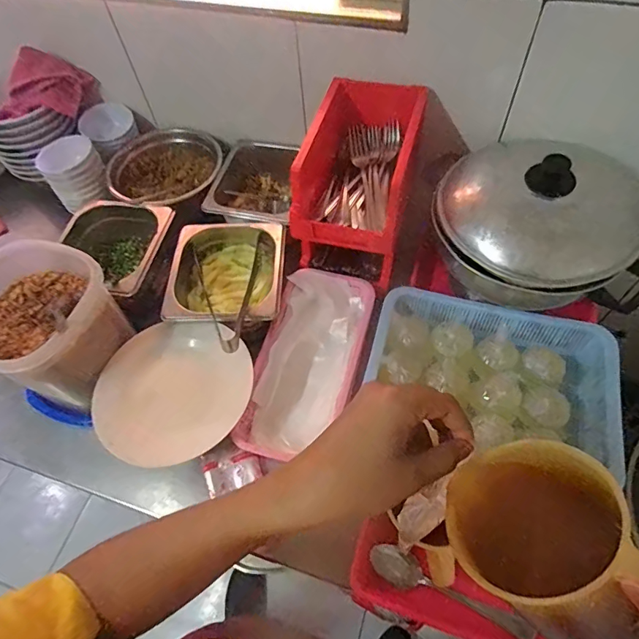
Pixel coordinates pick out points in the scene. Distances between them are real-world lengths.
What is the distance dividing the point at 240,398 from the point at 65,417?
290 mm

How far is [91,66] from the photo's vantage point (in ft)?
2.470

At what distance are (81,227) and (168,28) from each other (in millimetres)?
365

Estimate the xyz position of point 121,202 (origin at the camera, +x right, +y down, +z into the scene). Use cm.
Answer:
(-31.3, -18.6, 70.8)

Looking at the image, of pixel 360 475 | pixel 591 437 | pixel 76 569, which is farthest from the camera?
pixel 591 437

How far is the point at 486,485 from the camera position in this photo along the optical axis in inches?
12.19

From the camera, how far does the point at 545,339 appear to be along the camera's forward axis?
626mm

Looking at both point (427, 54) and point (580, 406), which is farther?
point (427, 54)

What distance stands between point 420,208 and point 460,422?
1.437 ft

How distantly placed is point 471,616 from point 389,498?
1.019ft

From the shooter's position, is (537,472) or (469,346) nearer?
(537,472)

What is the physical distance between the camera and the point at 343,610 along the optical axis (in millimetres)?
1344

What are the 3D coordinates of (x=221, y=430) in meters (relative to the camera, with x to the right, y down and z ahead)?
(-0.113, 0.128, 0.517)

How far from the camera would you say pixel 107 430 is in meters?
0.536

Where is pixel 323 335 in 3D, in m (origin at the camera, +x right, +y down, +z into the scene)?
(0.006, 0.023, 0.645)

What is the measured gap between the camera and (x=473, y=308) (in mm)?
630

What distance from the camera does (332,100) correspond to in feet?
1.993

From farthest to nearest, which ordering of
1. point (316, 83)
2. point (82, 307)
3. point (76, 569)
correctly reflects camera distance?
point (316, 83) > point (82, 307) > point (76, 569)

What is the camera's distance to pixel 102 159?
0.754 meters

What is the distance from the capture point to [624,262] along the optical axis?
507 millimetres

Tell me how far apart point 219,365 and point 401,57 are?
0.592 m

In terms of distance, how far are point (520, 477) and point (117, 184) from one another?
75.7cm

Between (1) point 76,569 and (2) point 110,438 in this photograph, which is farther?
(2) point 110,438
